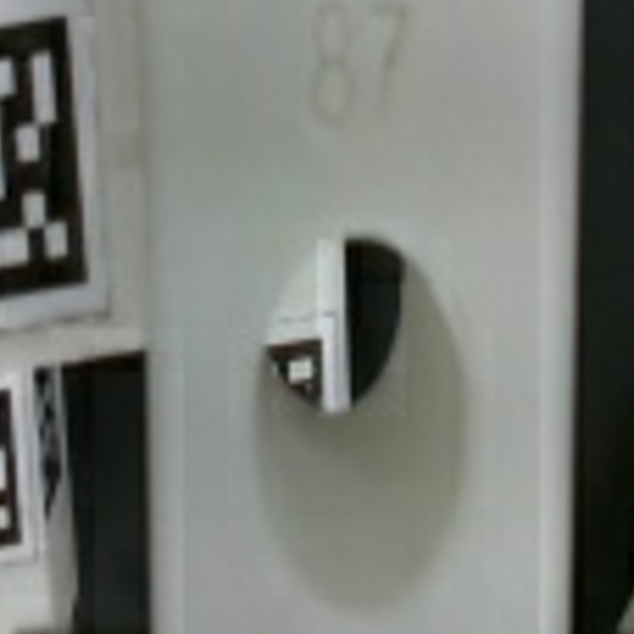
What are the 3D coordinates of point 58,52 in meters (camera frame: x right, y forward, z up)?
(-0.034, 0.113, 0.019)

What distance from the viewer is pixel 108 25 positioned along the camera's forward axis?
11.3 centimetres

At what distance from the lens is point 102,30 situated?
0.113 m

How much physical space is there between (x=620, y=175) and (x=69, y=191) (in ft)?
0.492

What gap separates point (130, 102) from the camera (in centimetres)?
11.4

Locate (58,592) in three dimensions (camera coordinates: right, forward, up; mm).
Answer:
(-60, 203, -36)

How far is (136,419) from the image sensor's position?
0.220 m

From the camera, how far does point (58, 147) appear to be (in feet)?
0.376

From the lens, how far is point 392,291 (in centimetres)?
22.0

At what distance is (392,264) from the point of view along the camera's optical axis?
8.65 inches

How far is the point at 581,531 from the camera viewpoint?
0.760 ft

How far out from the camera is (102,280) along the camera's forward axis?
0.118 meters

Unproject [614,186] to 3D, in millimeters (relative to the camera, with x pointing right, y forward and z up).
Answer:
(73, 220, 18)
